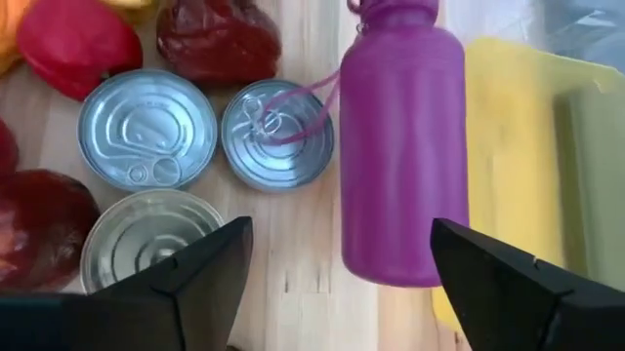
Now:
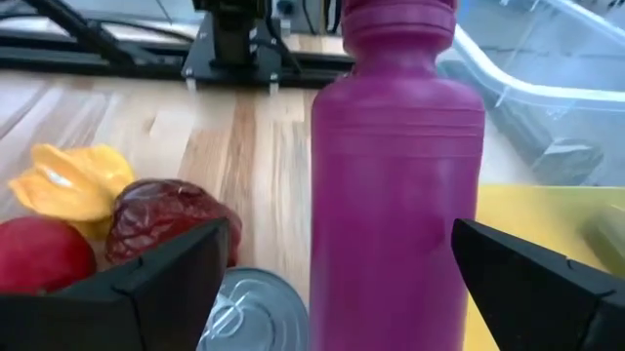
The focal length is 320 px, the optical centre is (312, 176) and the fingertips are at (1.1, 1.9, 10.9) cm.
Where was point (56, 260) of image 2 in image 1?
[115, 47]
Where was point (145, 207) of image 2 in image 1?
[202, 6]
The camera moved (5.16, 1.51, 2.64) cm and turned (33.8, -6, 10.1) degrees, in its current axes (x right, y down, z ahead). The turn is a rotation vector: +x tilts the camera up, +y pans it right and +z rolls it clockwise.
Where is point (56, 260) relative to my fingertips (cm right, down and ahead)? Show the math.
In image 1: (115, 47)
Lens distortion: small
With the camera's turn undone = (115, 47) rotated by (-33.8, 6, -10.1) degrees = (161, 275)
Shift in x = 161 - 56 = 105 px
Pixels from centre = 161 - 312 = -151 px
Depth = (focal length * move right - pixels from centre * move ahead) / shift = (320 * 5.16 - (-151) * 2.64) / 105 = (1651.2 - (-398.64)) / 105 = 2049.84 / 105 = 19.5 cm
Right of the camera: about -15.8 cm
Down from the camera: about 5.2 cm
From the fingertips = (right, down, depth) - fingertips = (-15.8, 5.2, 19.5) - (1.1, 1.9, 10.9) = (-16.9, 3.3, 8.6) cm
Would the fingertips close on that exact spot? no
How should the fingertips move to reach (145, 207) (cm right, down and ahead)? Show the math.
In image 1: (202, 6)
Lens distortion: small
With the camera's turn undone = (202, 6) rotated by (-33.8, 6, -10.1) degrees = (239, 226)
Shift in x = 239 - 145 = 94 px
Pixels from centre = 239 - 312 = -73 px
Depth = (focal length * move right - pixels from centre * move ahead) / shift = (320 * 5.16 - (-73) * 2.64) / 94 = (1651.2 - (-192.72)) / 94 = 1843.92 / 94 = 19.6 cm
Right of the camera: about -10.4 cm
Down from the camera: about 1.9 cm
From the fingertips = (right, down, depth) - fingertips = (-10.4, 1.9, 19.6) - (1.1, 1.9, 10.9) = (-11.5, 0.0, 8.7) cm
Would the fingertips close on that exact spot? no
